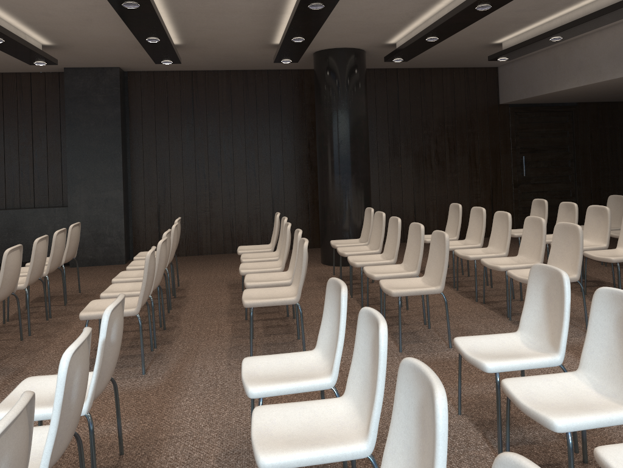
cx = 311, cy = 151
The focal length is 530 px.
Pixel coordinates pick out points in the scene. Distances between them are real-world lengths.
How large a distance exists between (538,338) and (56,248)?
190 inches

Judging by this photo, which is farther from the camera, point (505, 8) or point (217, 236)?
point (217, 236)

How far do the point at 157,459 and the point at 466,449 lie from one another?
1630 mm

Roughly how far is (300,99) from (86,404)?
7324mm

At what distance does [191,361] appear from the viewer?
4203 mm

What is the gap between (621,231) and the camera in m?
5.72

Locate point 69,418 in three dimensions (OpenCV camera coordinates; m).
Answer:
(-0.89, 0.98, 1.96)

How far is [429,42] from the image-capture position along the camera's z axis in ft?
21.4

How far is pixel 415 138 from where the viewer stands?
9.69 metres

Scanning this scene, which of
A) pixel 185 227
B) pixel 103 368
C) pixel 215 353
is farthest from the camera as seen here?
pixel 185 227

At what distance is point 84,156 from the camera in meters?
8.45

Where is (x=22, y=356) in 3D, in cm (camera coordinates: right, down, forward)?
(-241, 171, 446)

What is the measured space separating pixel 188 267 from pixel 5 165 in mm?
3496

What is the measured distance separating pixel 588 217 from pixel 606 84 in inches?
90.8

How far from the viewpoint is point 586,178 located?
10186mm

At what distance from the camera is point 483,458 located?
271 cm

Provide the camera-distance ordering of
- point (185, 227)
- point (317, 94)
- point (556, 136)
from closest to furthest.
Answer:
1. point (317, 94)
2. point (185, 227)
3. point (556, 136)

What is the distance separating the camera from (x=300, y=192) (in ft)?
30.7

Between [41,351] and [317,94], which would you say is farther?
[317,94]

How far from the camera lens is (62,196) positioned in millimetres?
8762

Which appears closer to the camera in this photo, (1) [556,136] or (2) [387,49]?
(2) [387,49]

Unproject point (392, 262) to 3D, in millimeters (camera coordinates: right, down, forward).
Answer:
(835, 1152, 5523)

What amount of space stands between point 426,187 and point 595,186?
340cm
